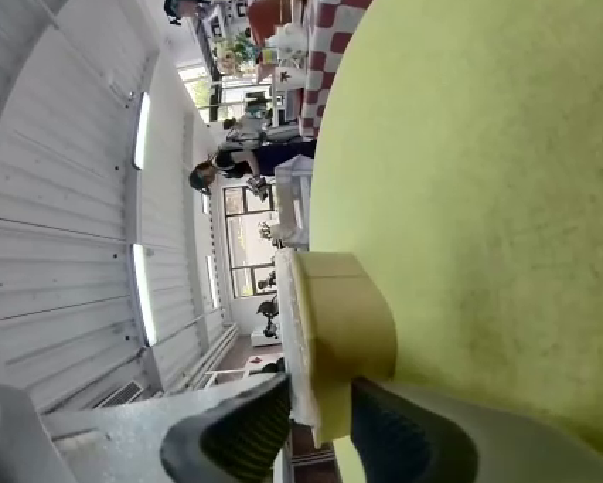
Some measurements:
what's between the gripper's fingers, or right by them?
a pale yellow box-like container
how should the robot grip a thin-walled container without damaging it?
gently, without squeezing too hard
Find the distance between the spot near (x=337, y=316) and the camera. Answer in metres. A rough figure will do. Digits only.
0.1
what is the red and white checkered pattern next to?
the big yellow-green surface
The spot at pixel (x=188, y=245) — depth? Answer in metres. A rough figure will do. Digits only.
4.6
